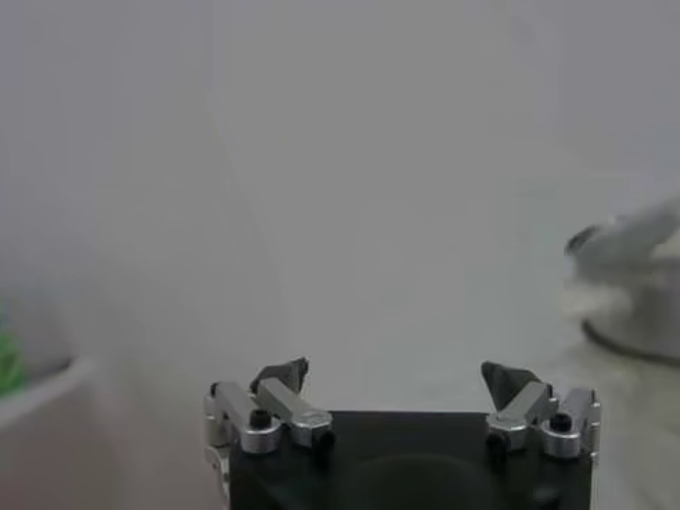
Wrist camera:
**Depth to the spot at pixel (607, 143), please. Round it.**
Around 52 cm.

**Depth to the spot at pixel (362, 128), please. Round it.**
Around 54 cm.

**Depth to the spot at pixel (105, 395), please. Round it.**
Around 59 cm.

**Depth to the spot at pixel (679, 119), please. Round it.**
Around 52 cm.

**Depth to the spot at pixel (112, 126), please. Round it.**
Around 55 cm.

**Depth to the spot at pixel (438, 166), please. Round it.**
Around 54 cm.

